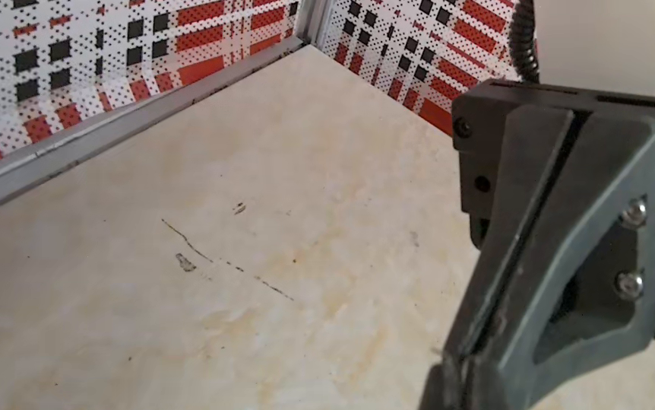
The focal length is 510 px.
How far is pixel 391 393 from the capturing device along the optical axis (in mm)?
490

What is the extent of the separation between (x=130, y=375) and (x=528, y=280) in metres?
0.413

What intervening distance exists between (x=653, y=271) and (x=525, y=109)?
0.057 metres

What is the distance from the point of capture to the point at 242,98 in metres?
0.690

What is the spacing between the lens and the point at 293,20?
819 millimetres

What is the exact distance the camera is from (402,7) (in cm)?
74.8

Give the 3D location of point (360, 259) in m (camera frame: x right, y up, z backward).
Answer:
(0.041, -0.051, -0.575)

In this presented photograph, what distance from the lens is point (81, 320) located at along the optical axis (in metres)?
0.485

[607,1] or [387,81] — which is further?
[387,81]

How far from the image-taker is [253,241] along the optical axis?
0.561 metres

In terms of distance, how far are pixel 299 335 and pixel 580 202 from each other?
1.363 ft

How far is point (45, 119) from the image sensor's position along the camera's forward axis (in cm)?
61.1

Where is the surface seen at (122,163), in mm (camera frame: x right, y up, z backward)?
(-195, 45, -588)

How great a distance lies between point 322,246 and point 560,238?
1.531 ft

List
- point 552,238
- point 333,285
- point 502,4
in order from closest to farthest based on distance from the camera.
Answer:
point 552,238 → point 333,285 → point 502,4

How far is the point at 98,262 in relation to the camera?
518 millimetres

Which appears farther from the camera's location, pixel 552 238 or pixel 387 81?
pixel 387 81

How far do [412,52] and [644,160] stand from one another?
69.8 cm

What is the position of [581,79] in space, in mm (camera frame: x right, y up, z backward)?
(81, 37, -148)

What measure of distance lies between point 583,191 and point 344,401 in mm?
397

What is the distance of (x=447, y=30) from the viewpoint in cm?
72.5

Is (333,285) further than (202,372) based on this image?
Yes

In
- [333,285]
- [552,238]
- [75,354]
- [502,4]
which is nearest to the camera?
[552,238]
